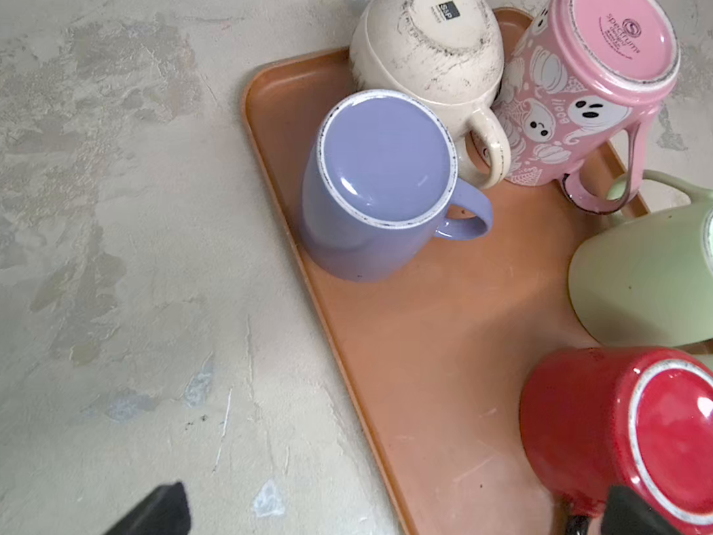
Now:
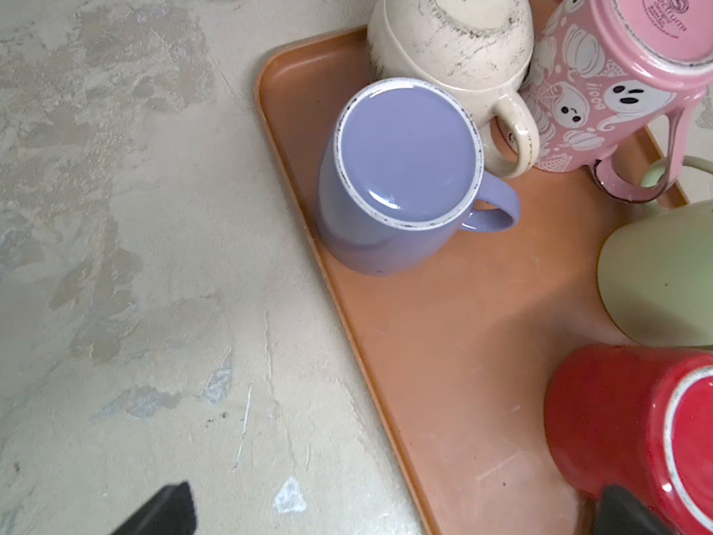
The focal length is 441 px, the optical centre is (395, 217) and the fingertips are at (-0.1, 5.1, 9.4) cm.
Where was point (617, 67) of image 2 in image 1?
[578, 84]
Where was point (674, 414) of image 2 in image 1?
[637, 406]
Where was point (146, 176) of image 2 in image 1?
[132, 183]
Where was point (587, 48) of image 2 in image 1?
[551, 67]
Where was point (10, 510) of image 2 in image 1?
out of view
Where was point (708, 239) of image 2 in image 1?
[666, 243]
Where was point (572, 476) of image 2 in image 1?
[547, 477]
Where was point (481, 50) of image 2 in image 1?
[455, 66]
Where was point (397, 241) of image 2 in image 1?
[377, 243]
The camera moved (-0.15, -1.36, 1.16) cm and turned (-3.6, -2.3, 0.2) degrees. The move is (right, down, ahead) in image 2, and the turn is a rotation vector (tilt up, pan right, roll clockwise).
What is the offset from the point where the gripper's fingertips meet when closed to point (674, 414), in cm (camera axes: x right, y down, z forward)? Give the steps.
In image 1: (637, 406)
Lens distortion: small
With the camera's turn undone = (637, 406) rotated by (3.6, 2.3, -0.2) degrees = (655, 377)
Disparity in y = 377 - 414 = -37 px
Pixels from centre = 377 - 217 = 160 px
Depth = (focal length × move down - pixels from centre × move ahead) / disparity = (441 × (-1.36) - 160 × 1.16) / (-37) = (-599.76 - 185.6) / (-37) = -785.36 / (-37) = 21.2 cm
Right of the camera ≈ 13.5 cm
Down from the camera ≈ 8.9 cm
Offset = (right, down, depth) - fingertips = (13.5, 8.9, 21.2) - (-0.1, 5.1, 9.4) = (13.6, 3.8, 11.8) cm
Would the fingertips close on that exact spot? no
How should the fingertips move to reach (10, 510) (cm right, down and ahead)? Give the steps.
In image 1: out of view, so can't triangulate
Depth ≈ 21.6 cm
Right of the camera ≈ -18.8 cm
Down from the camera ≈ 13.5 cm
Offset = (right, down, depth) - fingertips = (-18.8, 13.5, 21.6) - (-0.1, 5.1, 9.4) = (-18.7, 8.4, 12.2) cm
Would the fingertips close on that exact spot? no
